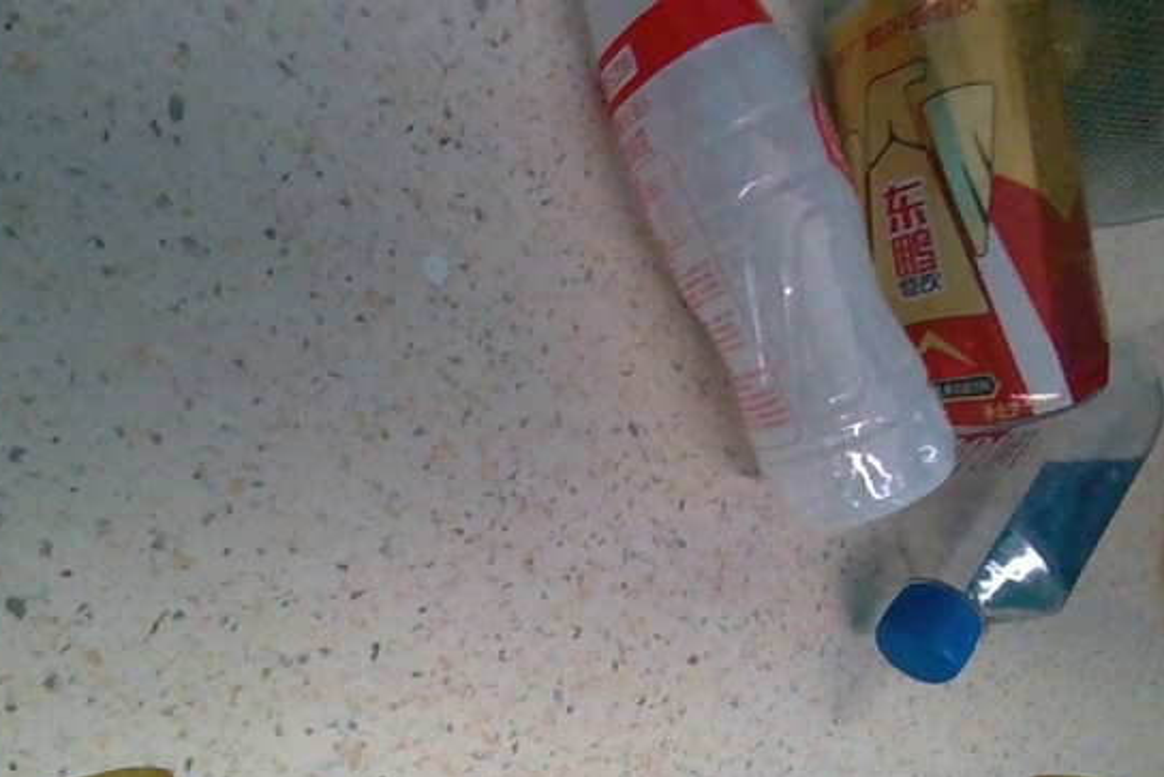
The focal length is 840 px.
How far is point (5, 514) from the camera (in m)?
0.154
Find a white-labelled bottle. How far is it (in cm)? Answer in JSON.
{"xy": [728, 144], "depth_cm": 20.3}
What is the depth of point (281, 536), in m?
0.184
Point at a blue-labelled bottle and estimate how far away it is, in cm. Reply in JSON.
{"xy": [1000, 546], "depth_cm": 28.2}
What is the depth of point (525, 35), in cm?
21.9
